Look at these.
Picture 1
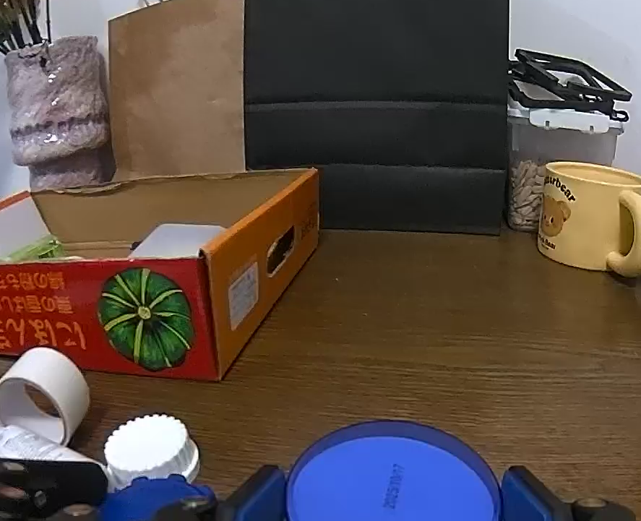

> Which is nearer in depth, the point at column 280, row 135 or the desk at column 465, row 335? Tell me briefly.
The desk at column 465, row 335 is nearer.
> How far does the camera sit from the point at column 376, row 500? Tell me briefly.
I'd estimate 132 mm.
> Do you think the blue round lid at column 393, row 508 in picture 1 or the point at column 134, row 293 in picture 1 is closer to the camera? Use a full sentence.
It's the blue round lid at column 393, row 508 in picture 1.
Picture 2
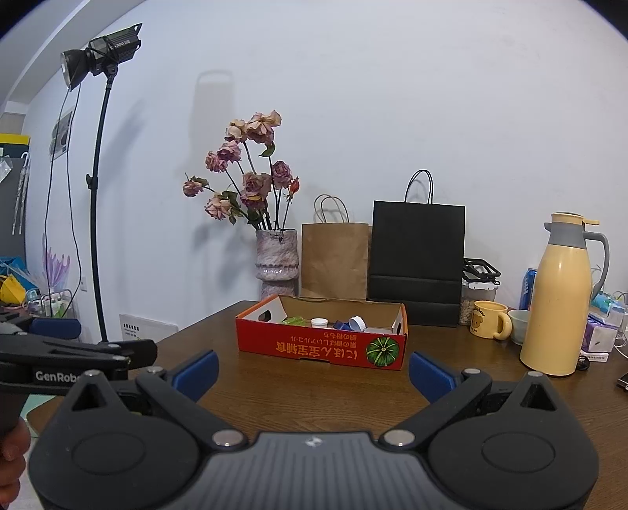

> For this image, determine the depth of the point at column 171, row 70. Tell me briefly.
I'd estimate 939 mm.
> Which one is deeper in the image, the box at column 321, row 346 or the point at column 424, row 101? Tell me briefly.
That would be the point at column 424, row 101.
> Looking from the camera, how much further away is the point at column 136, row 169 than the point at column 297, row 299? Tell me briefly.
304 mm more distance.
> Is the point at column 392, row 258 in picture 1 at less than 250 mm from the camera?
No
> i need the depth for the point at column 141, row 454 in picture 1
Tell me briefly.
About 197 mm from the camera.
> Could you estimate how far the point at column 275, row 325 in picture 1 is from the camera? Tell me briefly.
I'd estimate 337 mm.
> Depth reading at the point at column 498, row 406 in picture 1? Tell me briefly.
Approximately 239 mm.
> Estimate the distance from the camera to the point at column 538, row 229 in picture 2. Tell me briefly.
Close to 715 mm.
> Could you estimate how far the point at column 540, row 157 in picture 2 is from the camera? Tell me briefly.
Maybe 665 mm.
